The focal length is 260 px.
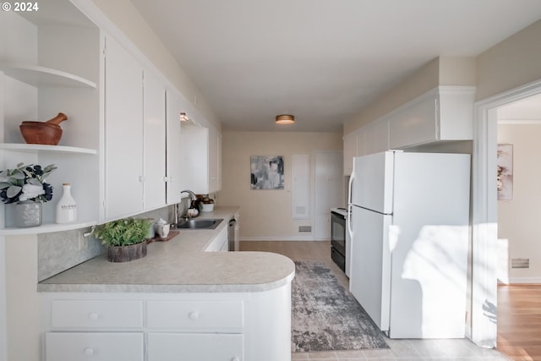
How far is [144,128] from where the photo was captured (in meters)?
1.67

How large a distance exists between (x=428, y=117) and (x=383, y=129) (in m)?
0.91

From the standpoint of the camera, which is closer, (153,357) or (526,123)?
(153,357)

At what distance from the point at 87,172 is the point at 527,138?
4895 millimetres

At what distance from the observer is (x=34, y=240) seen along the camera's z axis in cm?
120

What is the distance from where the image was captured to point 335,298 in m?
2.97

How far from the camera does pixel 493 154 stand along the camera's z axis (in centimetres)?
212

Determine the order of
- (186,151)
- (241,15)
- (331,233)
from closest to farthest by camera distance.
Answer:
(241,15), (186,151), (331,233)

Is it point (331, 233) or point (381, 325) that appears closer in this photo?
point (381, 325)

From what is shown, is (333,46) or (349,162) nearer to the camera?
(333,46)

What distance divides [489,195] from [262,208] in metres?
4.09

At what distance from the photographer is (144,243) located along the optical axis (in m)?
1.69

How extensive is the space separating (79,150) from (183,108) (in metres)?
1.47

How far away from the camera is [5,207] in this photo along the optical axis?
3.53 ft

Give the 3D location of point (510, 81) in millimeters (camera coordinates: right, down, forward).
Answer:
(1811, -745, 1933)

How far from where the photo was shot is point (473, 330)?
2209 mm

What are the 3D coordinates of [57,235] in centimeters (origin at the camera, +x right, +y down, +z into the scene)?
(-111, 29, 133)

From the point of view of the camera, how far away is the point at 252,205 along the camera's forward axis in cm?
566

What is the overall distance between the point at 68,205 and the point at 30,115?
47 centimetres

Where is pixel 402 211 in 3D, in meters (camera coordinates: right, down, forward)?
(1.14, 0.27, 2.22)

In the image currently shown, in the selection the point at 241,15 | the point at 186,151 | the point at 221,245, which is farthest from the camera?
the point at 186,151

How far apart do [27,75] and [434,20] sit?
7.62ft

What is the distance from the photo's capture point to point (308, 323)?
2459 mm
